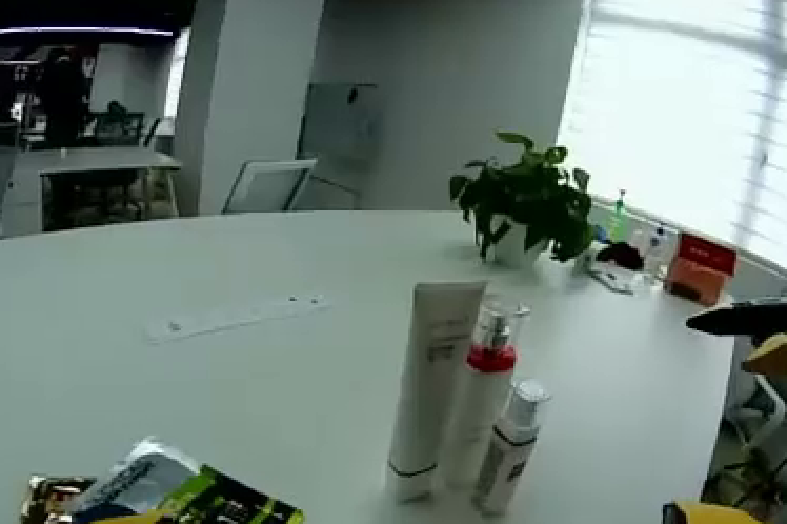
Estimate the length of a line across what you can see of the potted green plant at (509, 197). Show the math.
True size ≈ 34.0 cm
Endpoints: (455, 201), (586, 192)
Size in the image = √((586 - 455)² + (201 - 192)²) = 131 px
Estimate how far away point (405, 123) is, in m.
3.127
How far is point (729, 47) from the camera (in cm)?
168.8
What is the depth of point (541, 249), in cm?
117.3
